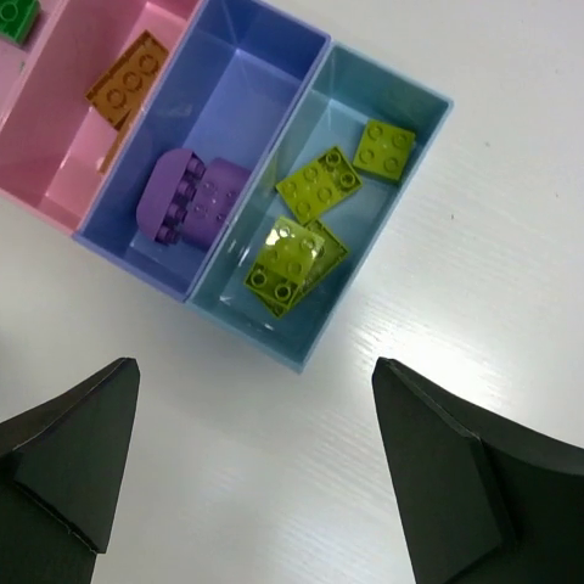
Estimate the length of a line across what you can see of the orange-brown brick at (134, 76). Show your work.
Physical span: about 6.3 cm
Edges: (101, 113), (162, 46)
Span in pixels = sqrt((162 - 101)^2 + (113 - 46)^2) = 91 px
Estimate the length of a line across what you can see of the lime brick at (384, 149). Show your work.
Physical span: about 3.3 cm
Edges: (375, 175), (393, 125)
Span in pixels = sqrt((393 - 375)^2 + (175 - 125)^2) = 53 px
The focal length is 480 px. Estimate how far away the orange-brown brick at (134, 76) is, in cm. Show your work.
Distance from the camera = focal length * physical span / span in pixels = 480 * 6.3 / 91 = 33.2 cm
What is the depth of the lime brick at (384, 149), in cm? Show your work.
Distance from the camera = focal length * physical span / span in pixels = 480 * 3.3 / 53 = 29.9 cm
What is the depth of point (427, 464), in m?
0.102
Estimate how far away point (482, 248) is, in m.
0.318
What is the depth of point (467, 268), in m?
0.319
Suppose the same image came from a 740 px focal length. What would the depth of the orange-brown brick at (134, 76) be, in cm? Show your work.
Distance from the camera = focal length * physical span / span in pixels = 740 * 6.3 / 91 = 51.2 cm
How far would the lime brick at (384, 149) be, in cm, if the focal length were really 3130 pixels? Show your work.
Distance from the camera = focal length * physical span / span in pixels = 3130 * 3.3 / 53 = 194.9 cm
